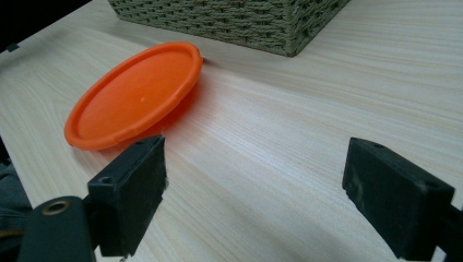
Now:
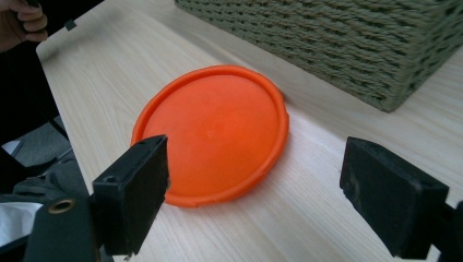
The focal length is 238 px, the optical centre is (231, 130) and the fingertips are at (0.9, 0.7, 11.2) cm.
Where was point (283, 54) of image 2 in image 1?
[207, 31]
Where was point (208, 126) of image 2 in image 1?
[141, 94]
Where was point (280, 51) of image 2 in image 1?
[204, 30]
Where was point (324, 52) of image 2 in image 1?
[234, 16]
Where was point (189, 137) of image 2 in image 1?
[124, 107]
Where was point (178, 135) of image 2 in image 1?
[113, 108]
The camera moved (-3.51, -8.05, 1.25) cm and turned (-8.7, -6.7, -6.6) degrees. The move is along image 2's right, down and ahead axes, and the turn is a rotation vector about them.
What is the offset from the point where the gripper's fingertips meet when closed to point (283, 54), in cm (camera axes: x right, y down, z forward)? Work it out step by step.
Same point in image 1: (207, 31)
Lens distortion: small
Without the rotation = (207, 31) rotated by (8.7, 6.7, 6.6) degrees = (249, -15)
Shift in y = -15 - 54 = -69 px
Pixels from centre = -15 - 130 = -145 px
Depth = (focal length × move down - pixels from centre × move ahead) / shift = (238 × (-8.05) - (-145) × 1.25) / (-69) = (-1915.9 - (-181.25)) / (-69) = -1734.65 / (-69) = 25.1 cm
Right of the camera ≈ 5.5 cm
Down from the camera ≈ -8.2 cm
Offset = (right, down, depth) - fingertips = (5.5, -8.2, 25.1) - (0.9, 0.7, 11.2) = (4.6, -8.9, 13.9) cm
If I closed now, would that point be between the fingertips? no
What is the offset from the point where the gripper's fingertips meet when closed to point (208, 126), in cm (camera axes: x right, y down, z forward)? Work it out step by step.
Same point in image 1: (141, 94)
Lens distortion: small
Without the rotation = (141, 94) rotated by (8.7, 6.7, 6.6) degrees = (176, 49)
Shift in y = 49 - 126 = -77 px
Pixels from centre = 49 - 130 = -81 px
Depth = (focal length × move down - pixels from centre × move ahead) / shift = (238 × (-8.05) - (-81) × 1.25) / (-77) = (-1915.9 - (-101.25)) / (-77) = -1814.65 / (-77) = 23.6 cm
Right of the camera = (x - centre x) × depth / focal length = (208 - 231) × 23.6 / 238 = -2.3 cm
Down from the camera = (y - centre y) × depth / focal length = (126 - 130) × 23.6 / 238 = -0.4 cm
Offset = (right, down, depth) - fingertips = (-2.3, -0.4, 23.6) - (0.9, 0.7, 11.2) = (-3.2, -1.1, 12.4) cm
If I closed now, would that point be between the fingertips? no
